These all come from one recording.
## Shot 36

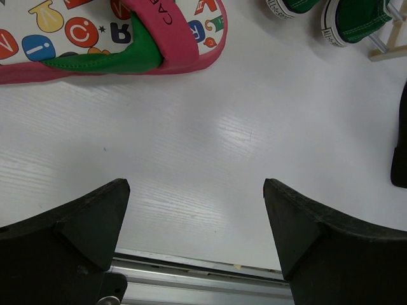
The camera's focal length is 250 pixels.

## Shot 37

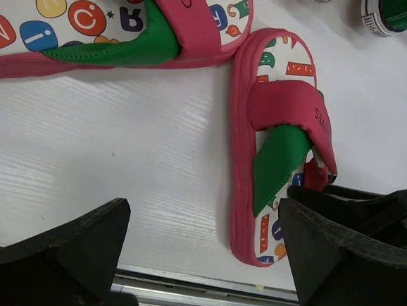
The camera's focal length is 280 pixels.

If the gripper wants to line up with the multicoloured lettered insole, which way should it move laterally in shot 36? Left
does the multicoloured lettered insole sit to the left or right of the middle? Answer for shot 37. Left
